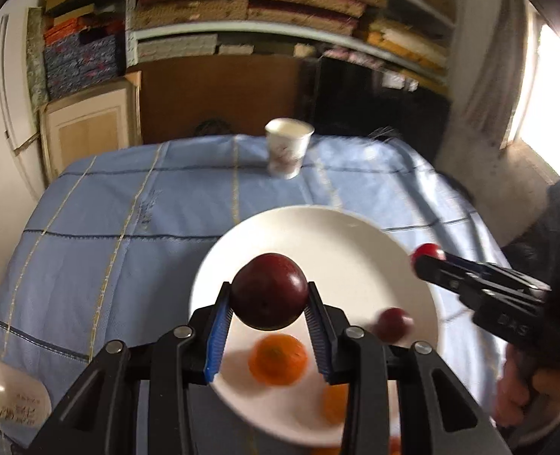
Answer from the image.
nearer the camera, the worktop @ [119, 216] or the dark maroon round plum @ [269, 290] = the dark maroon round plum
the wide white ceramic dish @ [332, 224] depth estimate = 29 centimetres
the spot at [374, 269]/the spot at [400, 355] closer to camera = the spot at [400, 355]
